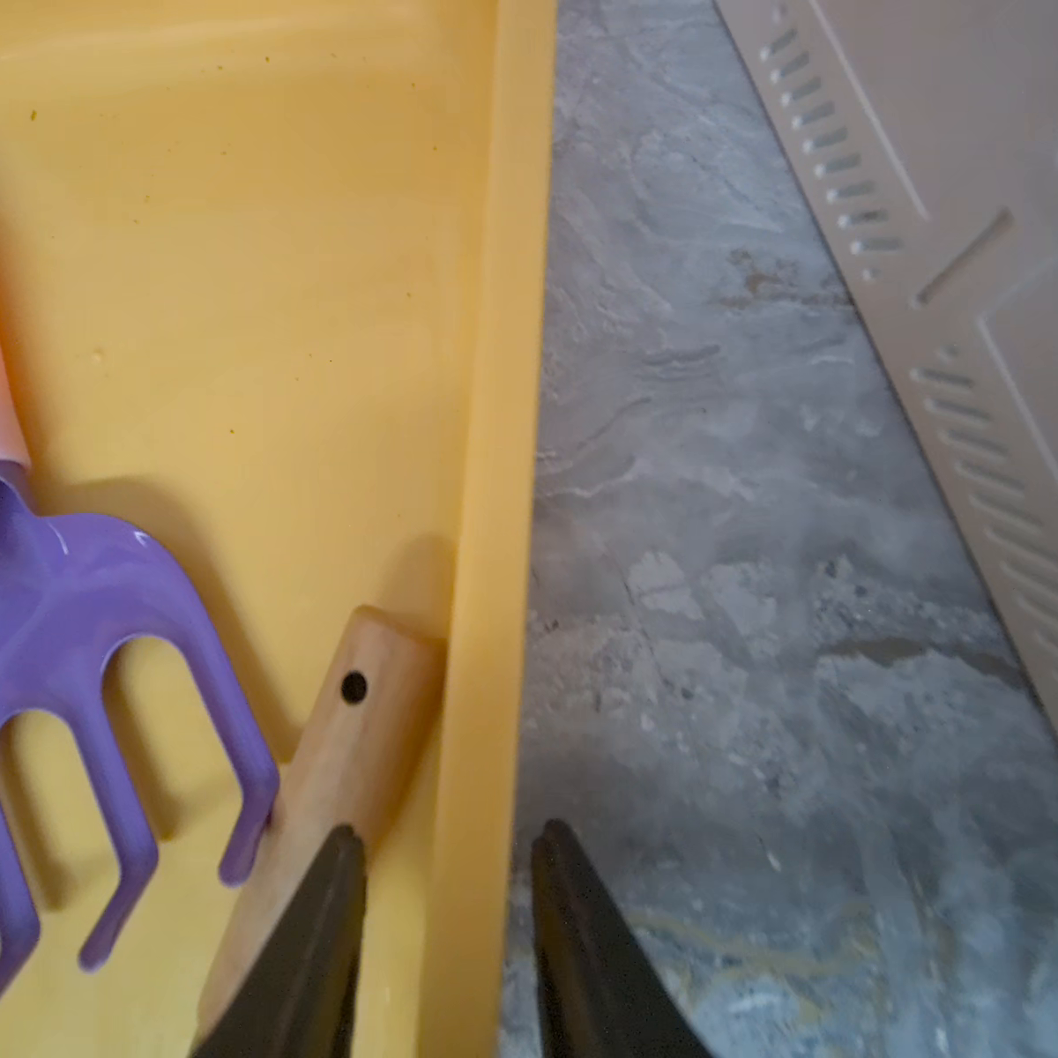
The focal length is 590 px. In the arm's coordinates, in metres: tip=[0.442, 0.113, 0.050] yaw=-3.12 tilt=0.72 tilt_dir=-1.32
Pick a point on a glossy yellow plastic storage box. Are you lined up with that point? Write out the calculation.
Glossy yellow plastic storage box: pixel (250, 185)
Where the gripper would land if lowered vertically: (458, 858)
Error right in the picture ~ -0.063 m
Error up in the picture ~ 0.148 m
Picture right, in the arm's axes = (cos(yaw), sin(yaw)) = (cos(-3.12), sin(-3.12)) = (-1.000, -0.022)
Picture up, in the arm's axes = (-sin(yaw), cos(yaw)) = (0.022, -1.000)
Move = error right * picture right + error up * picture up = -0.063 * (-1.000, -0.022) + 0.148 * (0.022, -1.000) = (0.066, -0.147) m
Target = tip + move = (0.442, 0.113) + (0.066, -0.147) = (0.508, -0.034) m
Distance to move = sqrt(0.066**2 + (-0.147)**2) = 0.161 m
Lined up (within 0.02 m)? 0.161 >= 0.02, so no
